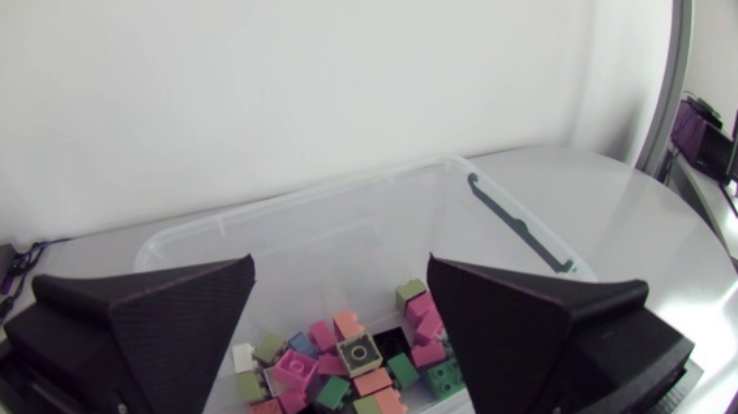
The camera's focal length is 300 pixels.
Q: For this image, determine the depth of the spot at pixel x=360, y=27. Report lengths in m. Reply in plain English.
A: The estimated depth of the spot at pixel x=360, y=27 from the camera is 0.379 meters.
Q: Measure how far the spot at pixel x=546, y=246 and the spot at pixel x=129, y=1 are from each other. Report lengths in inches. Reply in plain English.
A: The spot at pixel x=129, y=1 lies at a distance from the spot at pixel x=546, y=246 of about 21.5 inches.
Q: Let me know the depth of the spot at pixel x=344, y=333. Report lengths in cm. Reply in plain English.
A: The z-distance from the camera to the spot at pixel x=344, y=333 is 27.5 centimeters.
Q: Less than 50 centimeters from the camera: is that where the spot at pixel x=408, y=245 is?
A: Yep.
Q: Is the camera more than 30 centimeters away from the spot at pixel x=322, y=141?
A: Yep.
